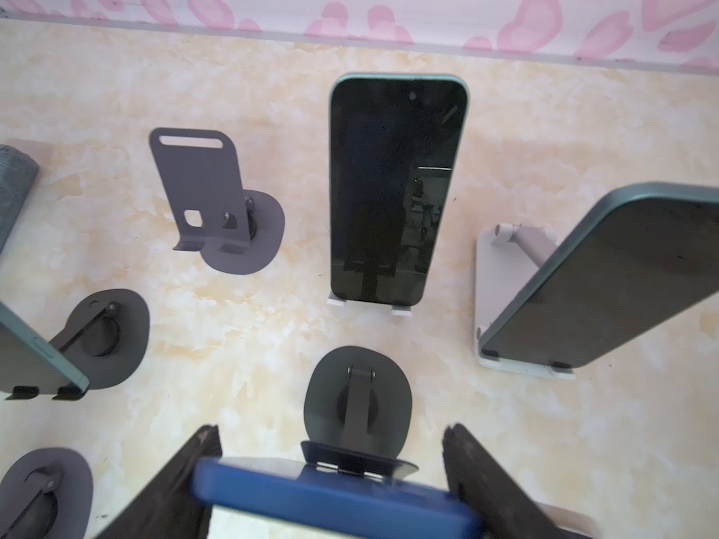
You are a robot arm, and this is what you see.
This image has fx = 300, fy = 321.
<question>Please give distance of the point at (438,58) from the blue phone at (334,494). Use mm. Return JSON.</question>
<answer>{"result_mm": 400}</answer>
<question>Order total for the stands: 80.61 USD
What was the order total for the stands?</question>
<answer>The order total for the stands was 80.61 USD.</answer>
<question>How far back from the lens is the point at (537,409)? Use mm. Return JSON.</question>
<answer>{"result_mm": 244}</answer>
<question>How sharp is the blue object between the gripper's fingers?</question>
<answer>Blurry and out of focus</answer>
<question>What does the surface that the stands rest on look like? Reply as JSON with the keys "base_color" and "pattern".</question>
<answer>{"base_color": "cream", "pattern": "marbled"}</answer>
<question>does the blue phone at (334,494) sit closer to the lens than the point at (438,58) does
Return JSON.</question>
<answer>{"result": true}</answer>
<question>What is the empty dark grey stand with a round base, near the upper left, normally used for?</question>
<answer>It is normally used to hold up a phone or similar device so its screen is easy to see.</answer>
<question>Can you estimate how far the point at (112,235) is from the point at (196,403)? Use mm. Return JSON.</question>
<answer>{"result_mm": 181}</answer>
